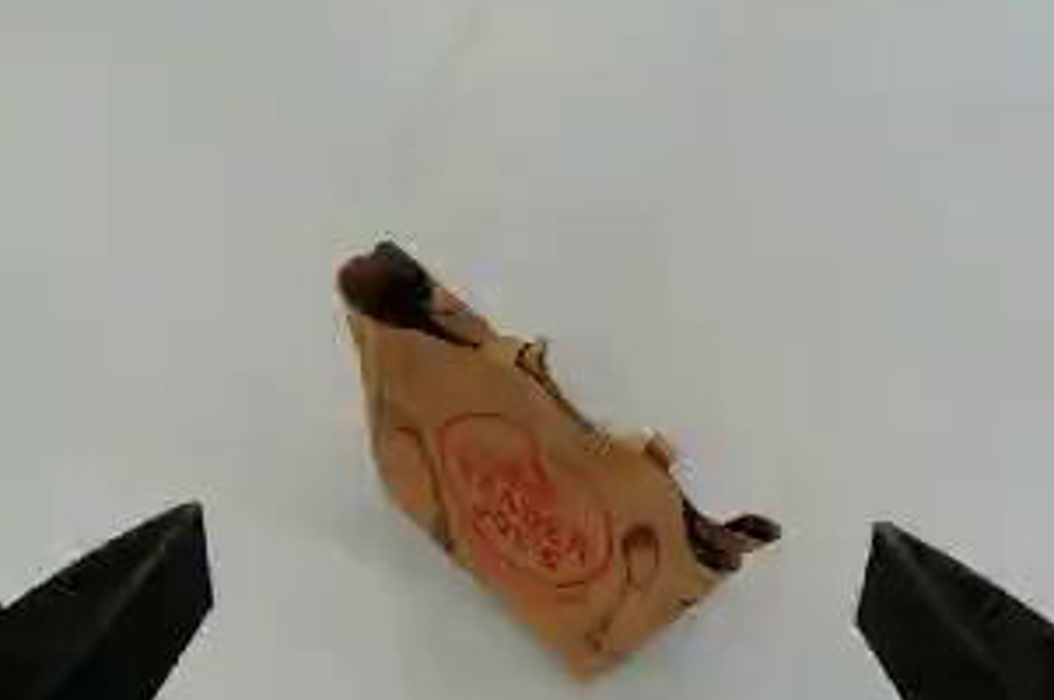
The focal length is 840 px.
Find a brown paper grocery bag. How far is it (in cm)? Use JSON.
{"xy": [565, 516], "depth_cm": 65.7}
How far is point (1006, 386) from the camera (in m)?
0.962
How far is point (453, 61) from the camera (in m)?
1.097
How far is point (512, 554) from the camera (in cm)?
75.4
